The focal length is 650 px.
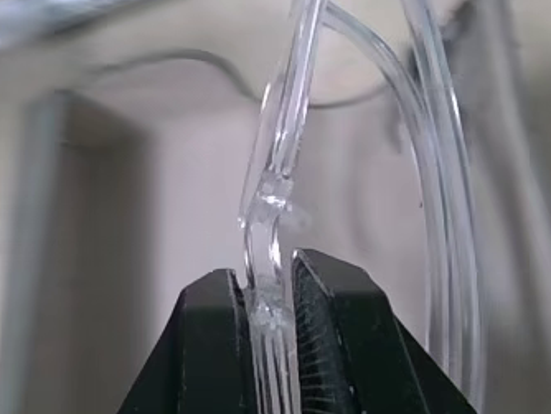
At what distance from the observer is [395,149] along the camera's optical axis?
0.161 m

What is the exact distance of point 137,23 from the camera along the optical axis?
19.7 centimetres

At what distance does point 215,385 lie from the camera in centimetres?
6.5

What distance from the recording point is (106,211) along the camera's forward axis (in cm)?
17.5

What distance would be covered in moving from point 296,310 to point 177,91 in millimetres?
107

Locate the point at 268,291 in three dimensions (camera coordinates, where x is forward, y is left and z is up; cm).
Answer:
(10.3, 0.1, -1.3)

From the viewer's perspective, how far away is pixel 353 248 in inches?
6.15

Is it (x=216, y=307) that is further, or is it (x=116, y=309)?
(x=116, y=309)

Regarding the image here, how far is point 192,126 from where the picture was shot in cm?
17.9

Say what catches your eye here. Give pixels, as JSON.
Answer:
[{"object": "clear glasses", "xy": [447, 182]}]

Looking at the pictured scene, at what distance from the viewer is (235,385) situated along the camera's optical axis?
0.065m

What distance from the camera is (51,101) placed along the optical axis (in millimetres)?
161

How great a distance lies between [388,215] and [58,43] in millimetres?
119

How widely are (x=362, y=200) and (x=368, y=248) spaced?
0.012 m

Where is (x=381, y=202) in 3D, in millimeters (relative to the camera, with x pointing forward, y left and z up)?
(158, -25, 1)

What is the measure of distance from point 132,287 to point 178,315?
0.301ft

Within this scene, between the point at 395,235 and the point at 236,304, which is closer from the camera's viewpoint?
the point at 236,304

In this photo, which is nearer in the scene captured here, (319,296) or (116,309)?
(319,296)
